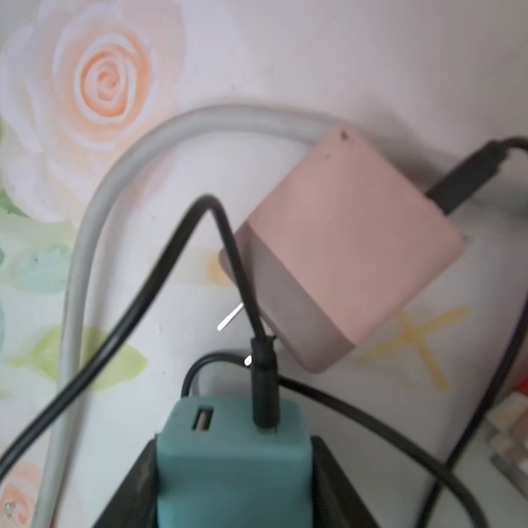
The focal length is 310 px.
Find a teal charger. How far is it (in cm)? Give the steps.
Position in the image: (216, 443)
Edges: (157, 467), (312, 467)
Apparent size = 312 - 157 = 155 px
Physical size ≈ 3.7 cm
Depth = focal length * physical size / apparent size = 310 * 3.7 / 155 = 7.4 cm
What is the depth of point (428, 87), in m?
0.092
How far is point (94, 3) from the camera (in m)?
0.123
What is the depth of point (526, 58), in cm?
8.6
